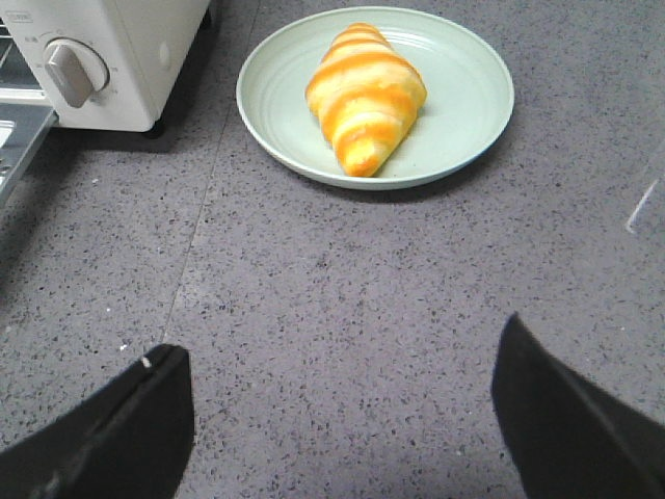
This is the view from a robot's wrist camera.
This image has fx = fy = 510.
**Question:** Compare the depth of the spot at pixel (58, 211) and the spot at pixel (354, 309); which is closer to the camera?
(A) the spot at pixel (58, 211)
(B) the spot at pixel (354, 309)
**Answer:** B

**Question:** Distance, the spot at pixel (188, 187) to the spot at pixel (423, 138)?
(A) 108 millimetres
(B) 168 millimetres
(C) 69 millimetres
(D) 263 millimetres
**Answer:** B

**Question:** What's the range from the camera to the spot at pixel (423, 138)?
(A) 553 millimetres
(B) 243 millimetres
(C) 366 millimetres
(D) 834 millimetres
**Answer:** C

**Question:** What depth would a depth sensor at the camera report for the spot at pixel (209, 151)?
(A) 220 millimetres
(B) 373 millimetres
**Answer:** B

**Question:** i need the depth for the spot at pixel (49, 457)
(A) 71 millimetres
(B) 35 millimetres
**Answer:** A

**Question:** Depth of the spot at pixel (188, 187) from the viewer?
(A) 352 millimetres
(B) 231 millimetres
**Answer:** A

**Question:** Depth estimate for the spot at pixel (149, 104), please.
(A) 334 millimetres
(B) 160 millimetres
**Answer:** A

